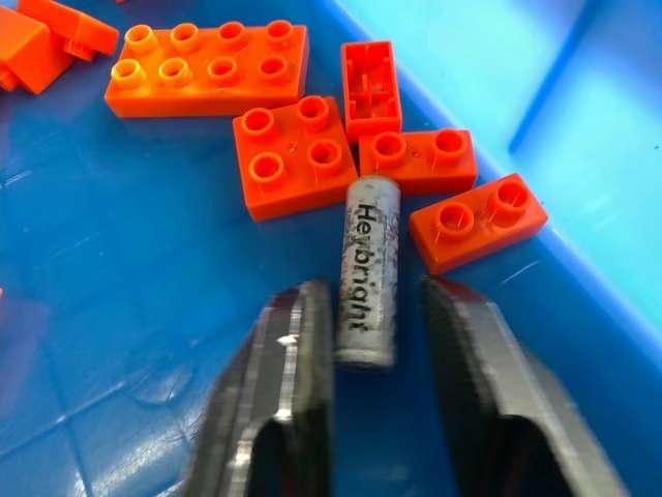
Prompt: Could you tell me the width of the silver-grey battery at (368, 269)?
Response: 1.3 cm

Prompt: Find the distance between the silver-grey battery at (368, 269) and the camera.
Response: 9.2 cm

